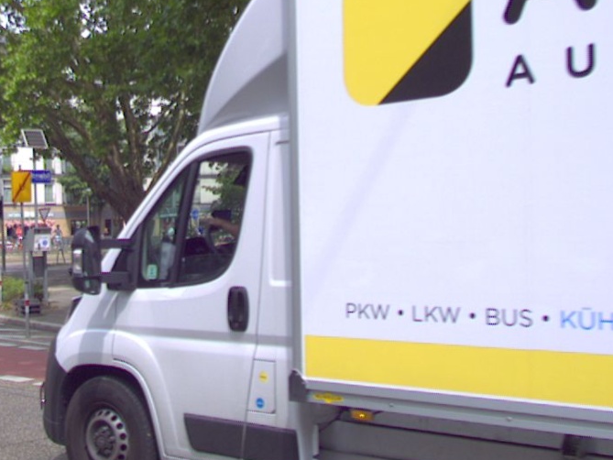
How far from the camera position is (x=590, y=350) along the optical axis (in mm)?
3504

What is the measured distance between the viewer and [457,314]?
4077mm

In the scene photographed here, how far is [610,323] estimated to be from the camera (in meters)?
3.46

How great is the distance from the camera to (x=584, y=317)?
3530 mm

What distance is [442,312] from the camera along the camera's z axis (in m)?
4.00

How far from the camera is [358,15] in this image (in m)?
4.27

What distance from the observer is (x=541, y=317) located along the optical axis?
3604 millimetres
